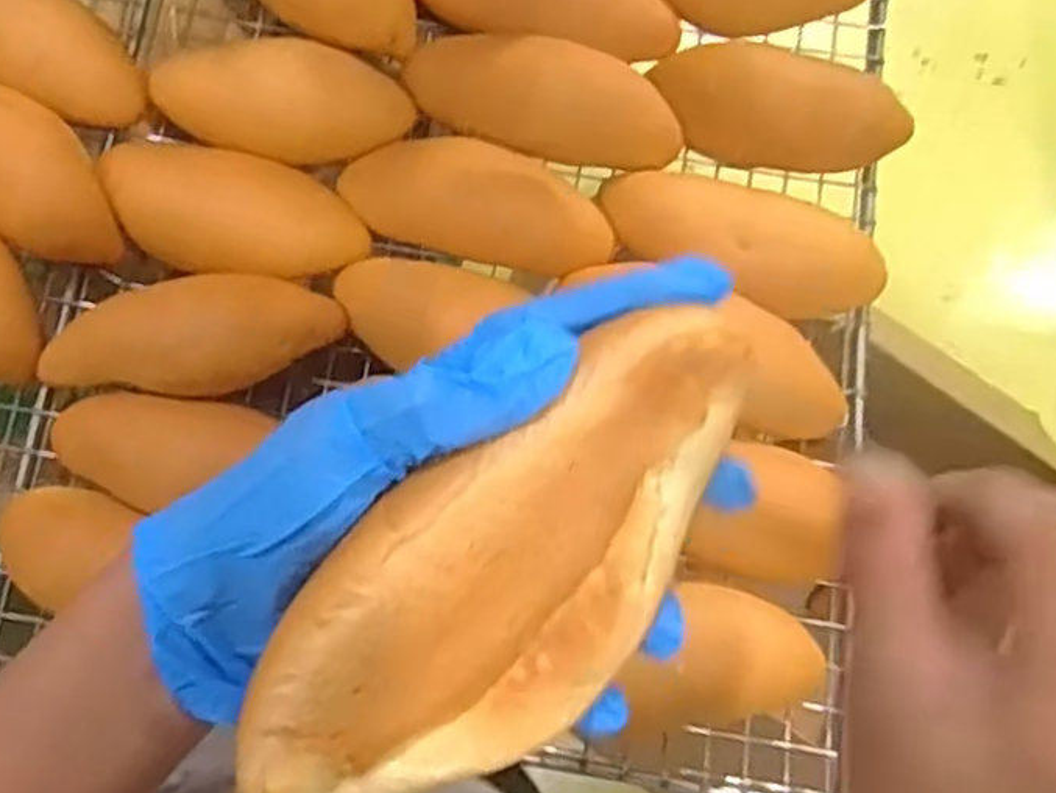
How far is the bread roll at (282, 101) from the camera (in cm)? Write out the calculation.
Endpoints: (153, 67), (408, 132)
Real size: about 14.6 cm
Apparent size = sqrt((408 - 153)^2 + (132 - 67)^2) = 263 px
Focal length: about 980 px
Distance = focal length * real size / apparent size = 980 * 14.6 / 263 = 54.4 cm
